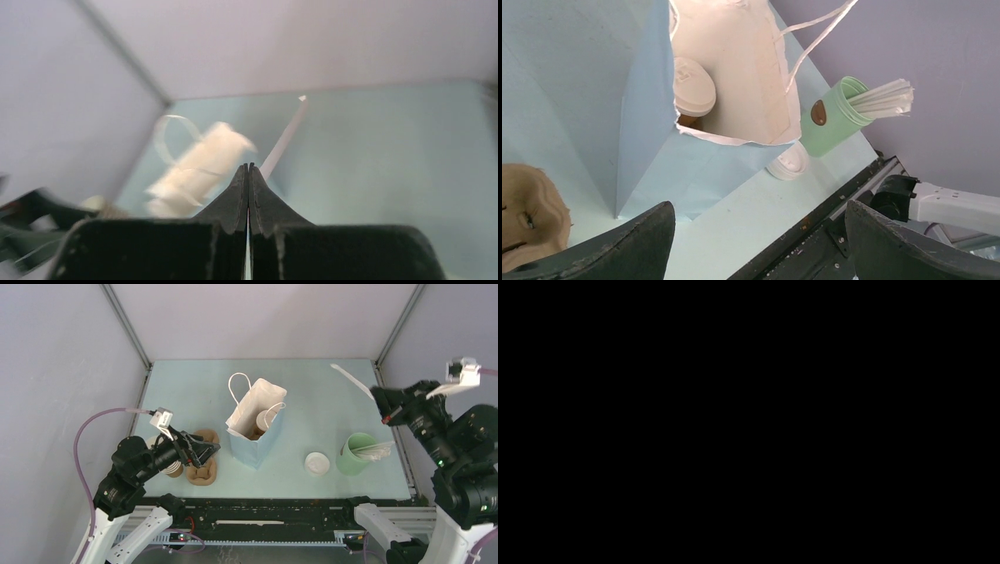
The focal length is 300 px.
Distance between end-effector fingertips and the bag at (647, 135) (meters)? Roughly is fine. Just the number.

0.19

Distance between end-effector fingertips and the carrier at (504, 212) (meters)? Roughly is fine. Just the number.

0.32

